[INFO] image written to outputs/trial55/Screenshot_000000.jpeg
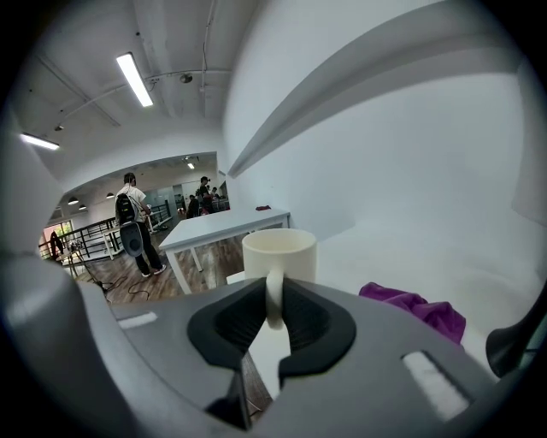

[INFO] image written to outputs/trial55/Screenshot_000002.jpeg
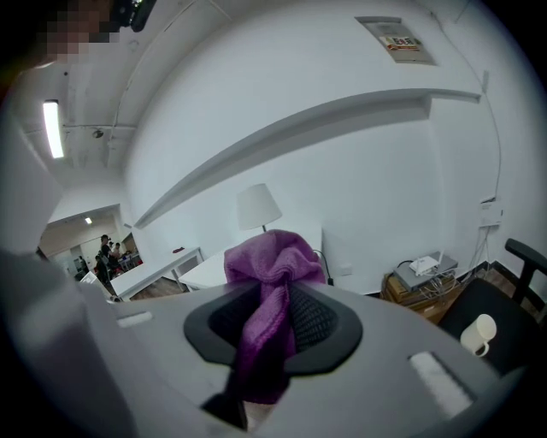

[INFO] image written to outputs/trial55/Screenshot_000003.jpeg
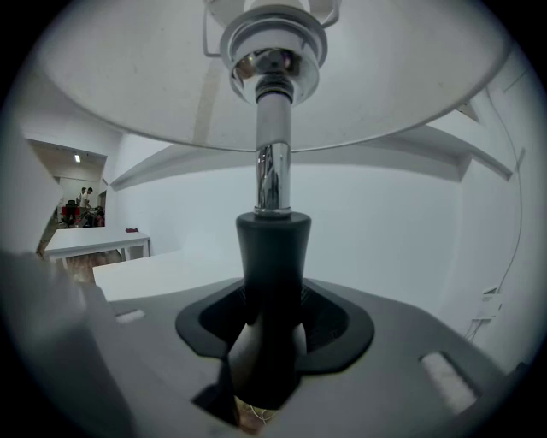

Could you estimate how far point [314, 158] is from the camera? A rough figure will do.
approx. 0.5 m
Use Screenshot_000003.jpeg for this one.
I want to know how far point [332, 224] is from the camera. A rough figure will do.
approx. 0.5 m
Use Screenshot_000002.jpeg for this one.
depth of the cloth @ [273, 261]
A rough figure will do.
approx. 0.1 m
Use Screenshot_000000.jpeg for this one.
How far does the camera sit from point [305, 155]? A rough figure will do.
approx. 0.8 m
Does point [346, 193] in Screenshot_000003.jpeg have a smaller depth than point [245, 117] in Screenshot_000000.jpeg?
yes
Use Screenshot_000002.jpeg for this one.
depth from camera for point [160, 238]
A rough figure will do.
approx. 1.7 m
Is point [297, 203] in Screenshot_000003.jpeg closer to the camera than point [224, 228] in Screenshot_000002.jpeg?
yes
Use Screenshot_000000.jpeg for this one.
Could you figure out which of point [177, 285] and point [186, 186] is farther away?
point [186, 186]
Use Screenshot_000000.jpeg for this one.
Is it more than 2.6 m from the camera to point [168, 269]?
no
